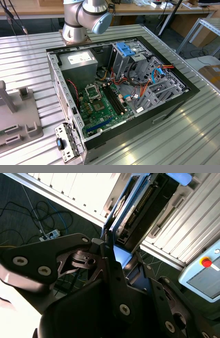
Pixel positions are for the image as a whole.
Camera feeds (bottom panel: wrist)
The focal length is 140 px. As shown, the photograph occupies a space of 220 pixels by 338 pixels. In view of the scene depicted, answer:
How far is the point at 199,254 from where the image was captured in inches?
20.00

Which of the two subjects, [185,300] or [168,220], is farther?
[168,220]

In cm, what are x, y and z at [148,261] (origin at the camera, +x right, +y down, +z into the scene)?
(43.5, 7.0, 151.0)

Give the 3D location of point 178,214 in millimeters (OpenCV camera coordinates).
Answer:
(226, -134, 444)

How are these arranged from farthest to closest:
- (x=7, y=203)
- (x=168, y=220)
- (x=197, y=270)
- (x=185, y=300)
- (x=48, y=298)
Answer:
1. (x=7, y=203)
2. (x=197, y=270)
3. (x=168, y=220)
4. (x=185, y=300)
5. (x=48, y=298)

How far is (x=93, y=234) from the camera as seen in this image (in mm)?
1372

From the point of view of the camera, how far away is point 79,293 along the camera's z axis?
70 mm

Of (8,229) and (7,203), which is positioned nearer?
(7,203)

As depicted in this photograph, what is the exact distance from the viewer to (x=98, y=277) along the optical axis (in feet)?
0.314

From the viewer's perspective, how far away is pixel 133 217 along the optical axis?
0.441 feet

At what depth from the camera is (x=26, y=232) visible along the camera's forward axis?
1.409 m

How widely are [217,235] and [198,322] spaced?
0.510 meters

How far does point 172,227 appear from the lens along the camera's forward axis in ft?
1.533

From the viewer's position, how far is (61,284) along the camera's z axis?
1705mm

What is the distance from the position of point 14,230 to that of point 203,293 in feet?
5.492

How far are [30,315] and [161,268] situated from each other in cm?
162.0

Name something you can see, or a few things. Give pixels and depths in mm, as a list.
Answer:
- disk (132, 205): 135 mm
- red button (205, 263): 467 mm

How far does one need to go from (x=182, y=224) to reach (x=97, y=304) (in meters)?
0.483
